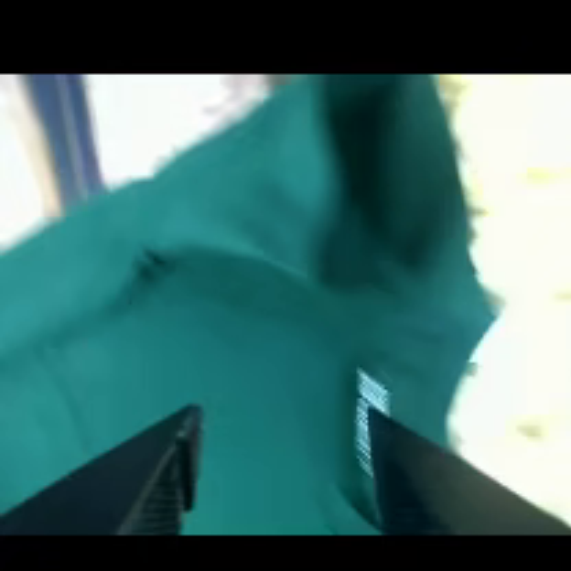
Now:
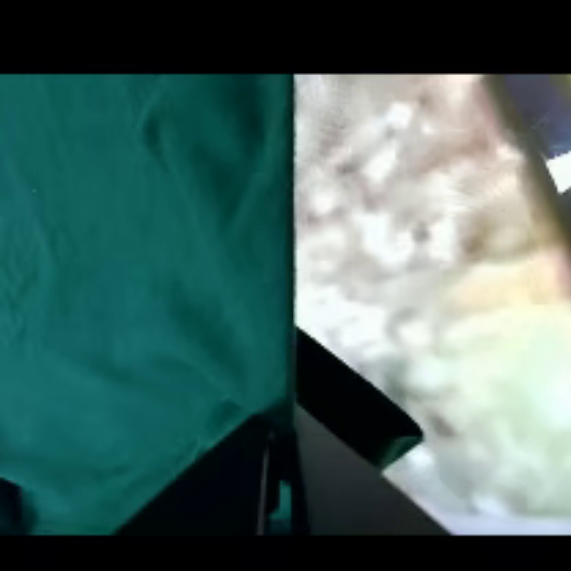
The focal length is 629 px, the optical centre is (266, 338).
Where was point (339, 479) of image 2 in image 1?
on the gripper
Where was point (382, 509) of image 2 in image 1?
on the gripper
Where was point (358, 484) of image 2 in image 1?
on the gripper
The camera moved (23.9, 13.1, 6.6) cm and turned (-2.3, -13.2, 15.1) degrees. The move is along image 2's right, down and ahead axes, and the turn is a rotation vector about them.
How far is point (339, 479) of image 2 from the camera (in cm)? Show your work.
In image 1: it moves with the camera, so can't triangulate
Depth: about 14.2 cm
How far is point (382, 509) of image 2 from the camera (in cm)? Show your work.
In image 1: it moves with the camera, so can't triangulate
Depth: about 12.8 cm
